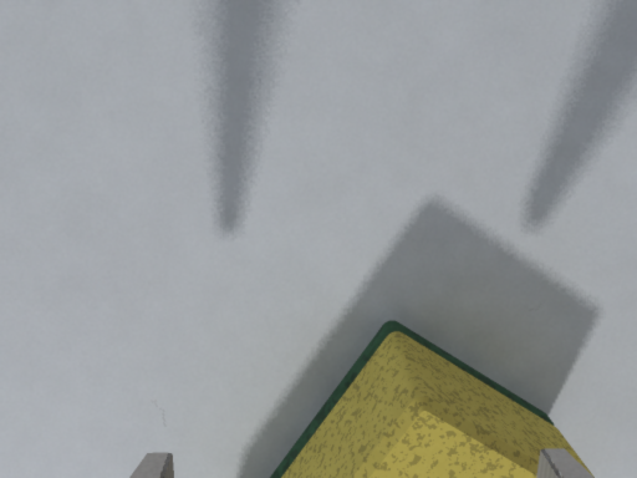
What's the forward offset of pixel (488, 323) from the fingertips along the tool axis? Approximately 4.7 cm.
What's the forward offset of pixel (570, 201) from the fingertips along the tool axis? Approximately 4.8 cm.
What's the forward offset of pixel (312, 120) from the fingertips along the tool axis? Approximately 4.7 cm.
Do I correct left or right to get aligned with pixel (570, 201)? Right.
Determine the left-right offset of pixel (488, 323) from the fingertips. 4.0 cm to the right.
